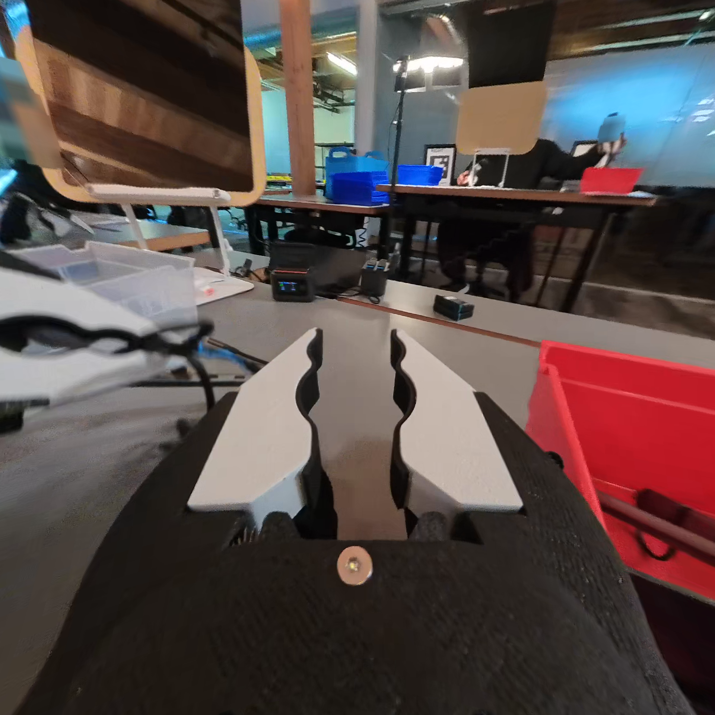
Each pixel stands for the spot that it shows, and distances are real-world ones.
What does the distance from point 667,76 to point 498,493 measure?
13.383 feet

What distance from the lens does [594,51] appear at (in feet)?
8.356

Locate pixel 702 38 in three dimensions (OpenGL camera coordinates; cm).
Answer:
(260.9, 241.7, -227.1)

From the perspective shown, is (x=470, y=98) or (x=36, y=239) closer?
(x=36, y=239)

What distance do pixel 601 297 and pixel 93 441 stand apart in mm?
3688

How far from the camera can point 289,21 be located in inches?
87.92

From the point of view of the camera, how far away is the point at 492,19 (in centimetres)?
106.9

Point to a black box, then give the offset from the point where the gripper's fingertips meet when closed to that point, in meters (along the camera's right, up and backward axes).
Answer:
(453, 307), offset (0.158, 0.069, -0.342)

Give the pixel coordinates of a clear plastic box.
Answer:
[135, 278]

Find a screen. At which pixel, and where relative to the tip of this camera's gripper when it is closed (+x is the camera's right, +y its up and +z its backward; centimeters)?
[290,286], offset (-11.7, 11.0, -36.9)

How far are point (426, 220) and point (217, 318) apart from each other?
1.563 m

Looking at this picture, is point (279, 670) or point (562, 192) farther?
point (562, 192)

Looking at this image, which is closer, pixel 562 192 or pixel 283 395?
pixel 283 395

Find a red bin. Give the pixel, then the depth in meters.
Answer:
(638, 406), 0.203 meters

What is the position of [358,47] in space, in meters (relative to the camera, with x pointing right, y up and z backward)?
(0.014, 3.335, -3.230)

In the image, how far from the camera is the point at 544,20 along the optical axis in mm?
1017

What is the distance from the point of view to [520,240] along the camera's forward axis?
1.746 metres

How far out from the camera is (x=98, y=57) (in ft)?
1.459

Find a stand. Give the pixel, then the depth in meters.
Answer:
(155,97), 0.464 meters

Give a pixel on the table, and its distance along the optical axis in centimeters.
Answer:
[348, 313], 50.6 centimeters

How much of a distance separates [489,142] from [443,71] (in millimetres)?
380

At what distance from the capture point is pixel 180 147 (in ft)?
1.583

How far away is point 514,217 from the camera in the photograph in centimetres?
142.9
